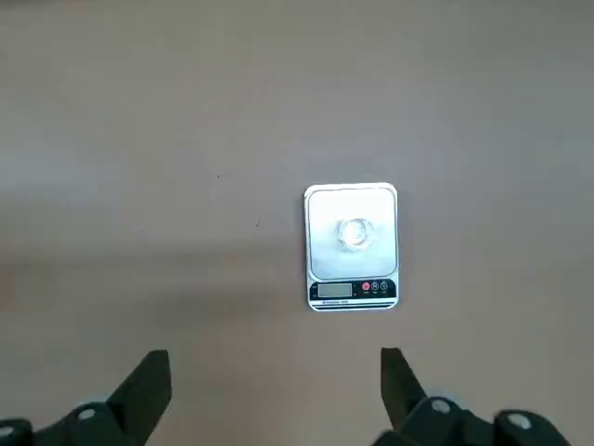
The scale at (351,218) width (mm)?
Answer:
142
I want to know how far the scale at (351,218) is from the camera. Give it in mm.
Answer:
557
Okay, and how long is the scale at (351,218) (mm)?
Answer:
201
